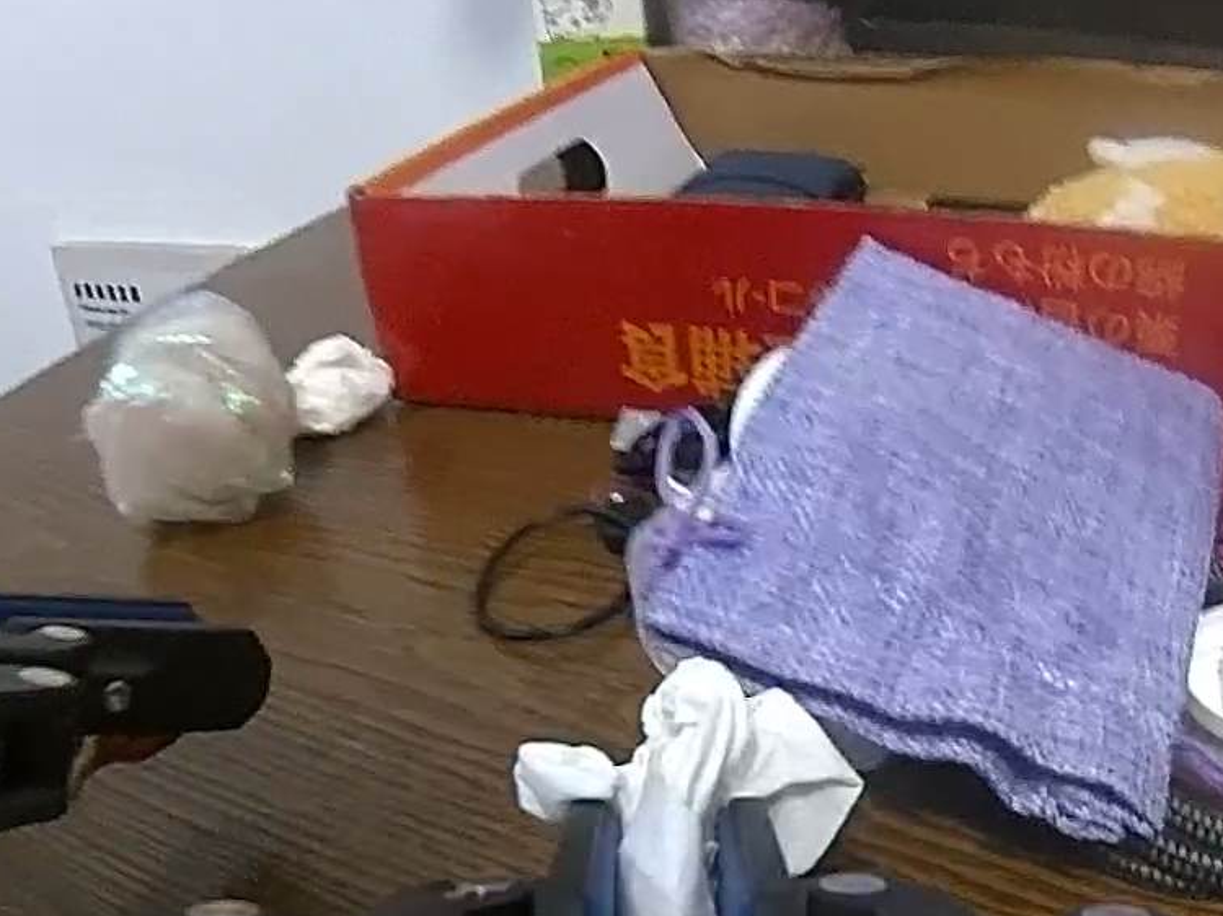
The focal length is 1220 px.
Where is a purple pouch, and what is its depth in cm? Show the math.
Location: (958, 541)
Edges: (733, 438), (1195, 635)
Size in pixels = √((1195 − 733)² + (635 − 438)²) = 502 px
True size ≈ 9.4 cm
Distance from the camera = focal length × true size ÷ size in pixels = 1220 × 9.4 ÷ 502 = 22.8 cm
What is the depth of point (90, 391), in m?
0.437
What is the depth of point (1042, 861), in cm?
20.6
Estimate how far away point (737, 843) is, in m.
0.120
